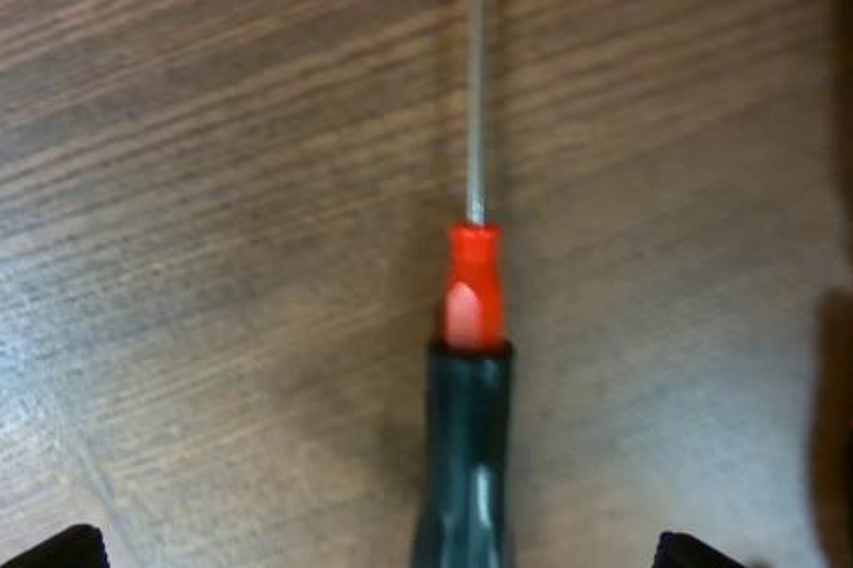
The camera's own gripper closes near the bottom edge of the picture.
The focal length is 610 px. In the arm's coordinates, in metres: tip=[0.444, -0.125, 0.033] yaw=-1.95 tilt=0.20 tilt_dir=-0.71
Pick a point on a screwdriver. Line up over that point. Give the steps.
Screwdriver: pixel (462, 563)
Spot straight below the gripper: (366, 443)
Offset right in the image: about 0.019 m
Offset up in the image: about -0.020 m
Image right, in the arm's axes = (cos(yaw), sin(yaw)) = (cos(-1.95), sin(-1.95)) = (-0.370, -0.929)
Image up, in the arm's axes = (-sin(yaw), cos(yaw)) = (0.929, -0.370)
Move = offset right * image right + offset up * image up = 0.019 * (-0.370, -0.929) + (-0.020) * (0.929, -0.370) = (-0.026, -0.010) m
Goal = tip + move = (0.444, -0.125) + (-0.026, -0.010) = (0.418, -0.135) m
Length of the move = sqrt((-0.026)^2 + (-0.010)^2) = 0.028 m
Lined up to begin with (within 0.02 m)? 0.028 >= 0.02, so no
